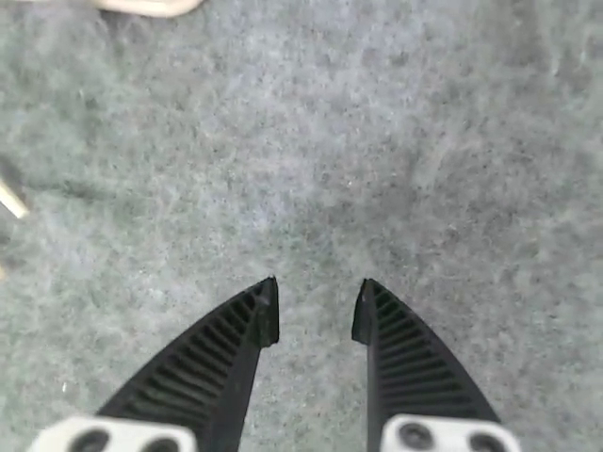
What distance is pixel column 413, row 355 from the camera at in centimetres? Round it.

10

Need depth of pixel column 361, row 154 from the camera. (in centimetres) Round it.

14

camera to pixel column 43, row 122 distance pls
(in centimetres) Round it.

15

Tell me the distance between pixel column 546, row 316 and pixel column 43, row 122. (in centimetres) Round it.

19

Estimate depth: pixel column 13, row 290. (in centimetres) Round it.

16

Not the pixel distance, the real one: how far is pixel column 413, row 355 from pixel column 13, row 290 in centimetres? Round it.

14

